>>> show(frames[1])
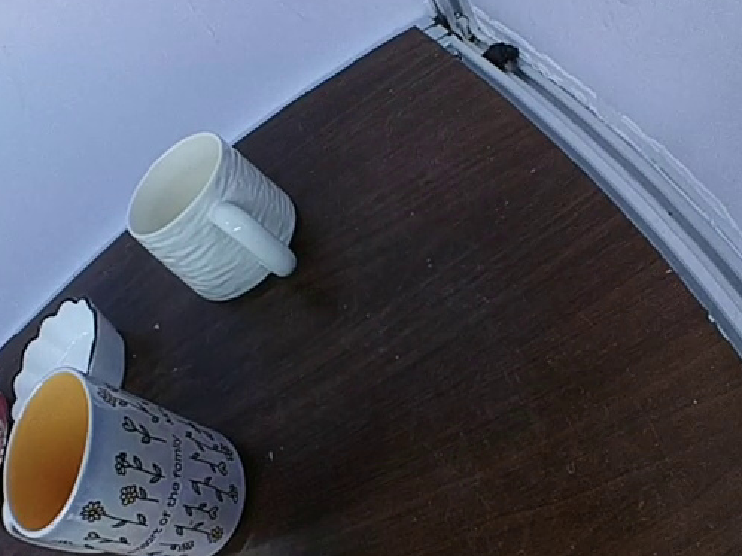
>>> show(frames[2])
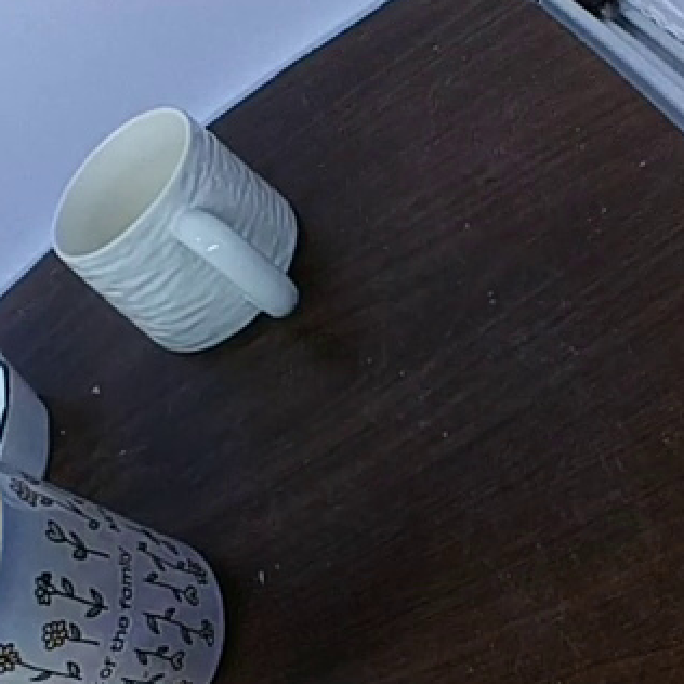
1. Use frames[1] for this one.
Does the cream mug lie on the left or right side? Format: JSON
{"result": "left"}
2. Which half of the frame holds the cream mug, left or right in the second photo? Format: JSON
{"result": "left"}
